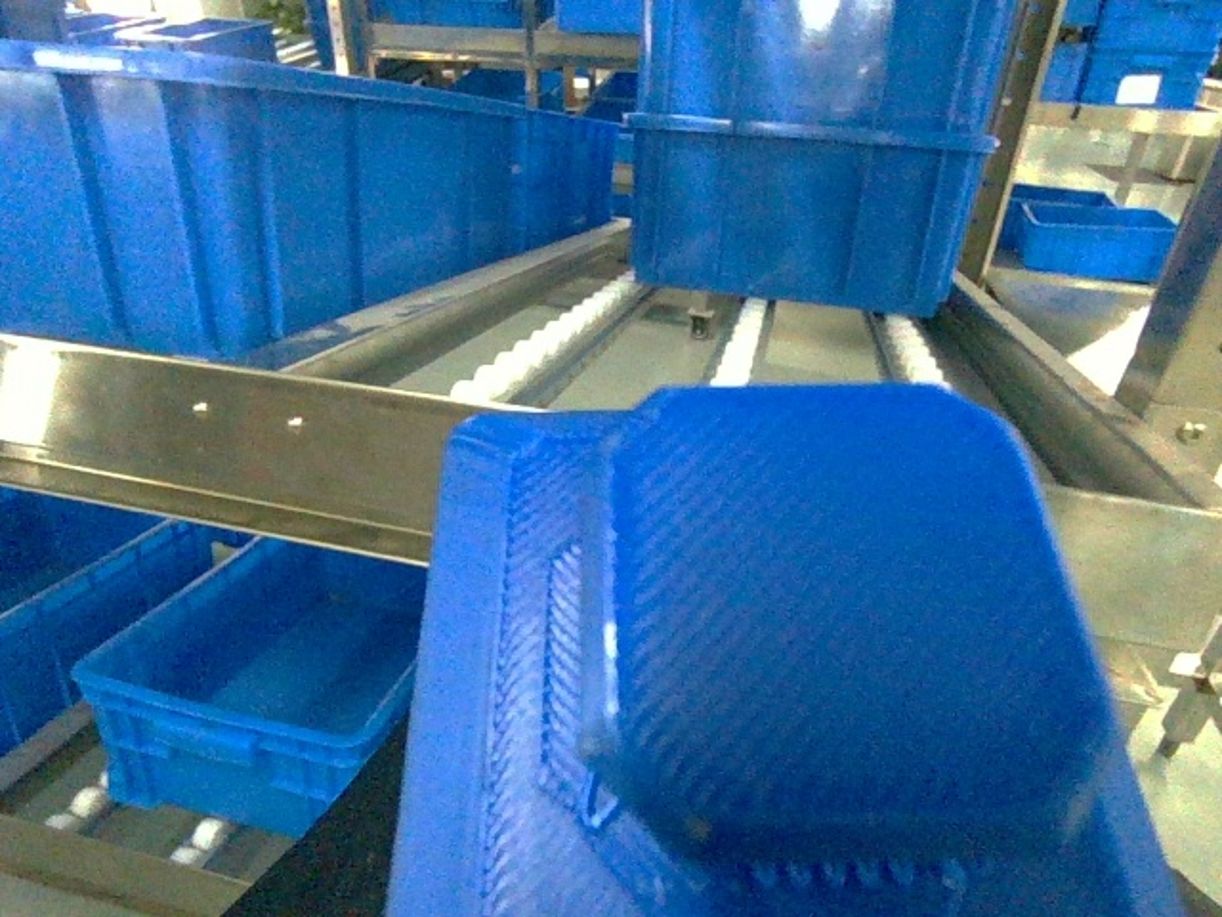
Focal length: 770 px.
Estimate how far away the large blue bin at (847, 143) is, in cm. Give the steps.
Real span ≈ 33.1 cm
Opposite edges: (633, 118), (981, 160)
Apparent span = √((981 - 633)² + (160 - 118)²) = 351 px
Distance from the camera = focal length × real span / apparent span = 770 × 33.1 / 351 = 72.6 cm
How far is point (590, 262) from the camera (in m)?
0.920
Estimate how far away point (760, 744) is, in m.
0.058
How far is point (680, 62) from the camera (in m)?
0.745
